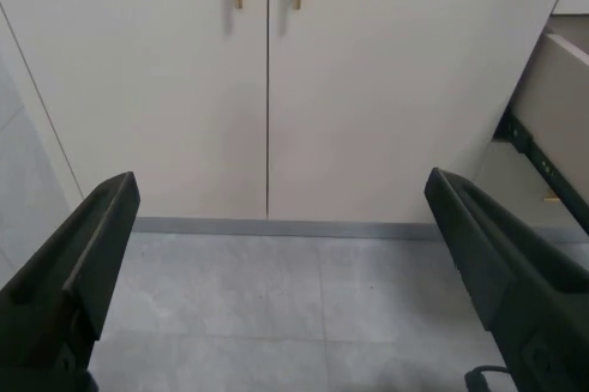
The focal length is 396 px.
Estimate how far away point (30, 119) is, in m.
0.731
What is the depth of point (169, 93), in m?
0.698
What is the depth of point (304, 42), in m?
0.631
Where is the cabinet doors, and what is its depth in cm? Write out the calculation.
Location: (354, 100)
Edge pixels: (269, 101), (508, 101)
Span in pixels = 508 − 269 = 239 px
Actual span ≈ 42.0 cm
Distance = focal length × actual span ÷ span in pixels = 396 × 42.0 ÷ 239 = 69.6 cm
